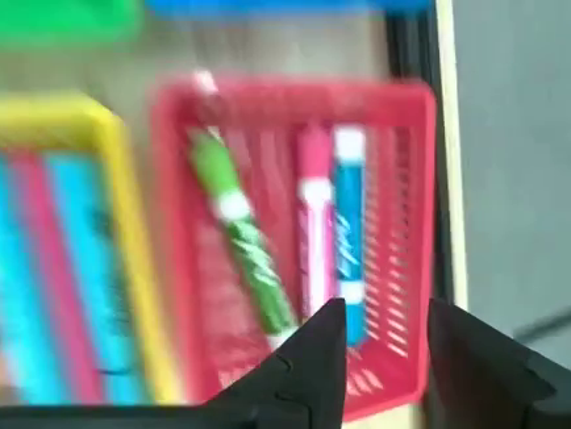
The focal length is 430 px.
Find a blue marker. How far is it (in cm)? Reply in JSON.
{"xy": [349, 136], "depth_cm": 21.1}
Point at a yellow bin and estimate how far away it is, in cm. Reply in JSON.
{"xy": [65, 123], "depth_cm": 13.5}
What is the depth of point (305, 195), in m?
0.210
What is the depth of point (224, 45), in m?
0.194
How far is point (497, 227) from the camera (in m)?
1.407
